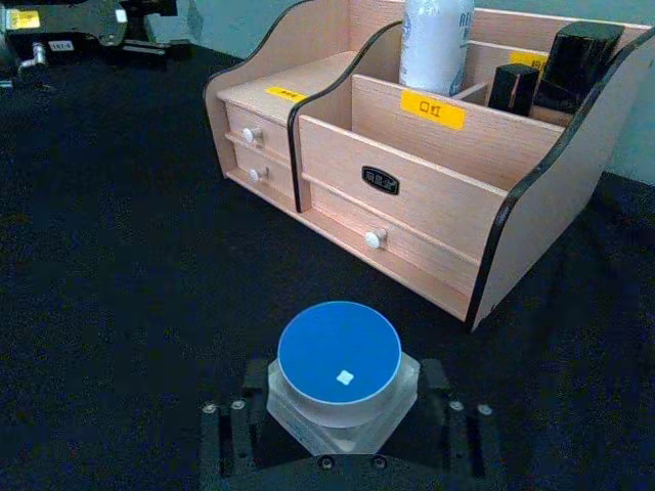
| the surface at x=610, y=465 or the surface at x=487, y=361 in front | surface at x=610, y=465 |
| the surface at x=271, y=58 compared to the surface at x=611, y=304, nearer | surface at x=611, y=304 |
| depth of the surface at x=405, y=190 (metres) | 0.247 |
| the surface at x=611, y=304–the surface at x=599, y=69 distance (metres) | 0.146 |
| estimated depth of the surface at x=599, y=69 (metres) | 0.221 |
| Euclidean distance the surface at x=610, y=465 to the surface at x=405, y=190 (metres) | 0.173 |
